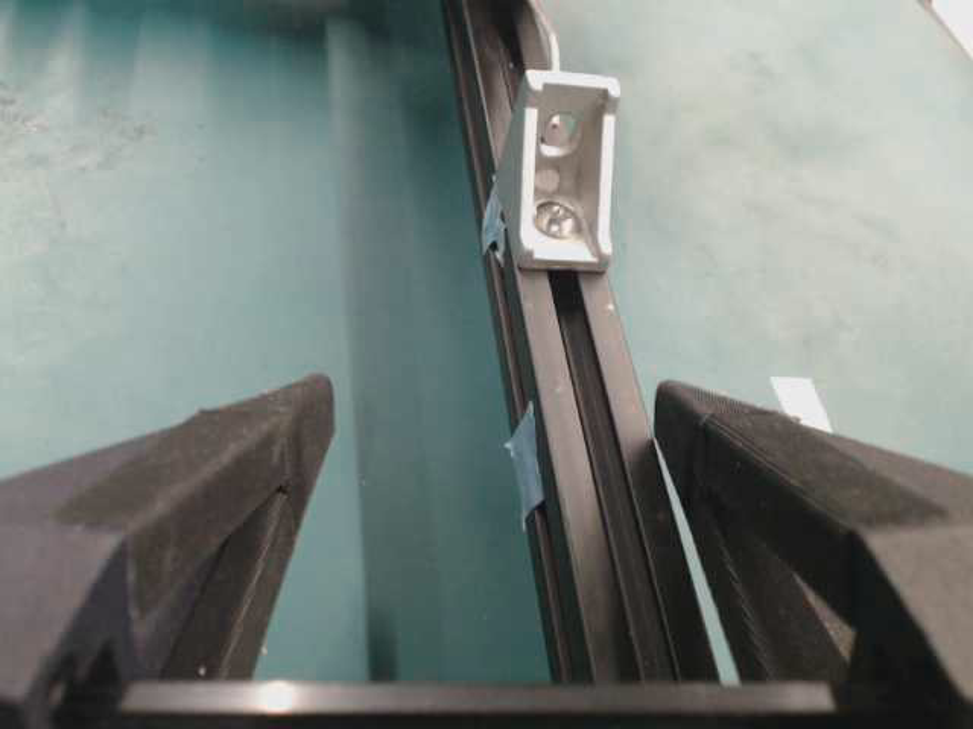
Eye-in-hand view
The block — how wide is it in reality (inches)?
0.9 inches.
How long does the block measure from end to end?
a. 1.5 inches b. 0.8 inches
a
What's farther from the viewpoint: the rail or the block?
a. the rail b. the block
b
